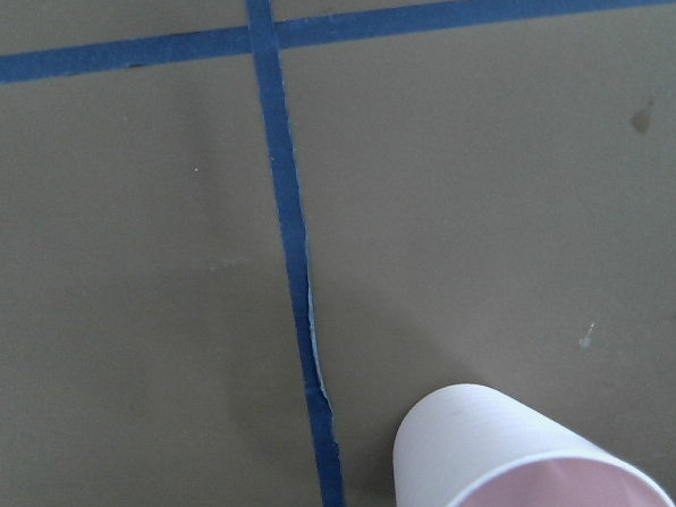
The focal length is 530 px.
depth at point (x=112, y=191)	20.0 cm
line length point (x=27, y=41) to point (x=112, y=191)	6.1 cm
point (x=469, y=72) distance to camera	20.5 cm
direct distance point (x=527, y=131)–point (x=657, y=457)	15.0 cm
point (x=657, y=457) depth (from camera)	22.2 cm
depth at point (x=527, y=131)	20.8 cm
